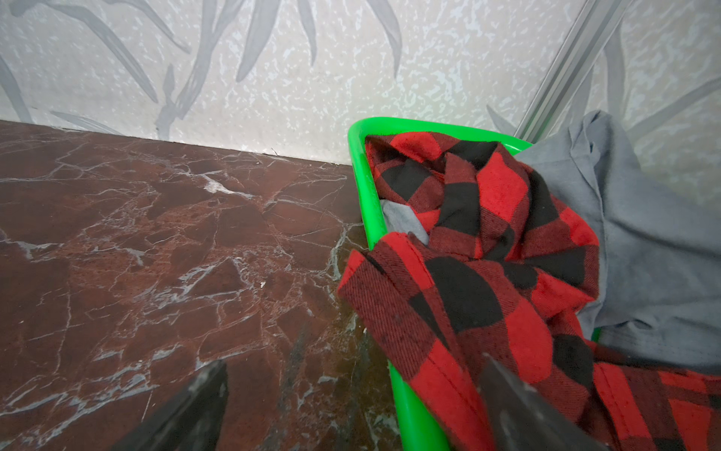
<question>If this photo were placed immediately to the left of another photo, would the grey garment at (x=627, y=218) be closer to the join than to this photo's outer edge?</question>
<answer>Yes.</answer>
<question>To get the cloth at (x=489, y=292) out of the picture by the longest sideways route, do I slide it left or right?</question>
<answer>Left.</answer>
